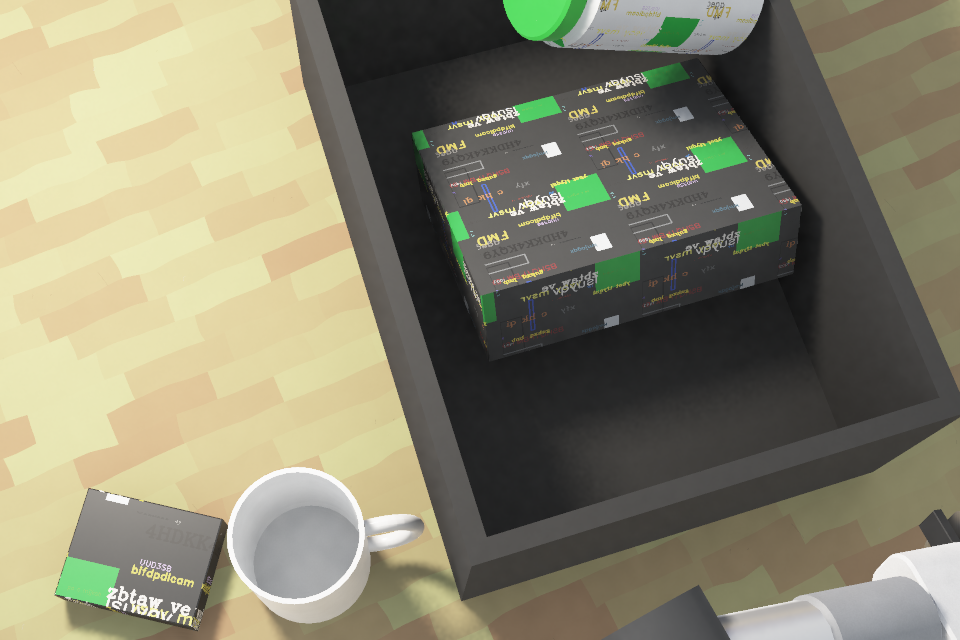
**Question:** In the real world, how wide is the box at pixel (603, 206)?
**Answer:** roughly 0.224m

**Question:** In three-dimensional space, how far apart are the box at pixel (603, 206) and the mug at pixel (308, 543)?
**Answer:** roughly 0.297m

